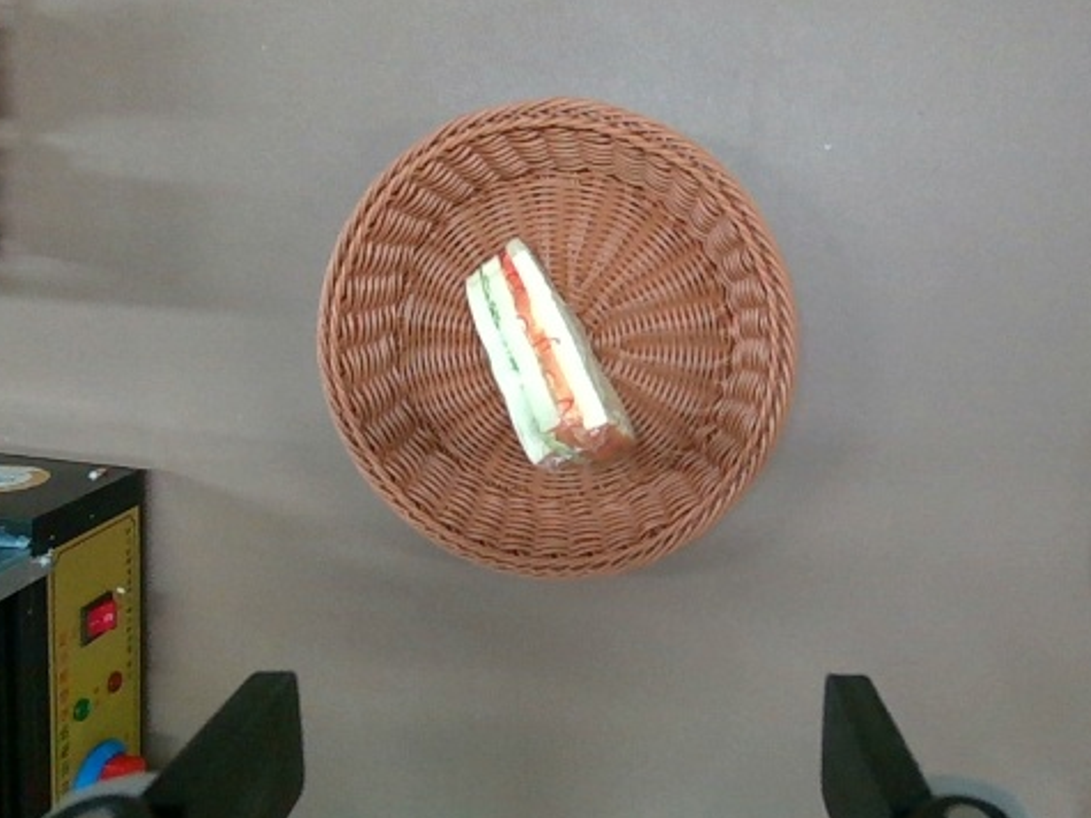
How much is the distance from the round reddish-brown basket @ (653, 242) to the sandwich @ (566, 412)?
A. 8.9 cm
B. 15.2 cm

B

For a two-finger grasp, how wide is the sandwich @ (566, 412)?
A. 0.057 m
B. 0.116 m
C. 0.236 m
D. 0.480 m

A

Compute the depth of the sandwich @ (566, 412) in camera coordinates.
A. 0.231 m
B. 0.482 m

B

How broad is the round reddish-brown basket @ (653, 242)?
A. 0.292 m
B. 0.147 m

A

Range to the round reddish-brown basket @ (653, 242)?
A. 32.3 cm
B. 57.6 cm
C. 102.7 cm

B

